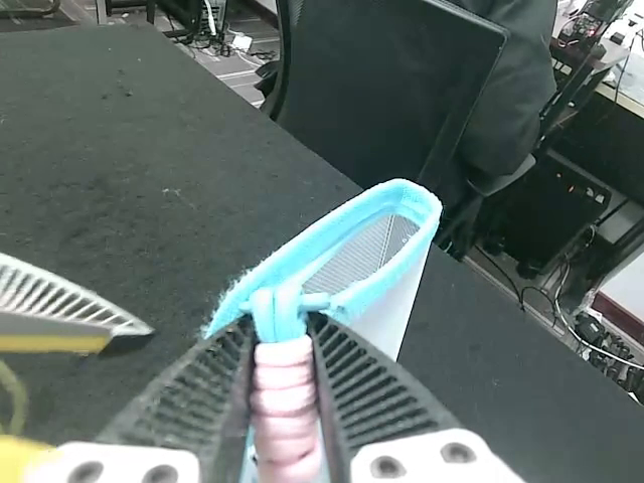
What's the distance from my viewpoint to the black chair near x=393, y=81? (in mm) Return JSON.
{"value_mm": 693}

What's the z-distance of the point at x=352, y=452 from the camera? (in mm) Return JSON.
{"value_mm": 79}

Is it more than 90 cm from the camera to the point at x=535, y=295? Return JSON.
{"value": true}

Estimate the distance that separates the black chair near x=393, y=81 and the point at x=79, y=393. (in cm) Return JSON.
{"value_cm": 58.5}

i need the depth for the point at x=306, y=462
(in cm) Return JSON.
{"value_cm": 11.2}

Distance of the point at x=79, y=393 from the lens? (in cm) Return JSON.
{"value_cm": 30.3}

